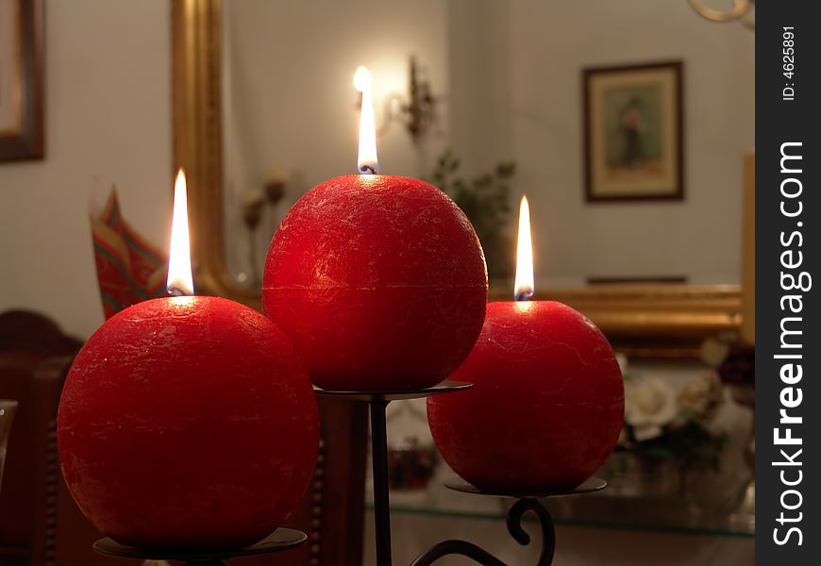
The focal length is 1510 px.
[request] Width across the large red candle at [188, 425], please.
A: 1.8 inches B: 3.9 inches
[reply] B
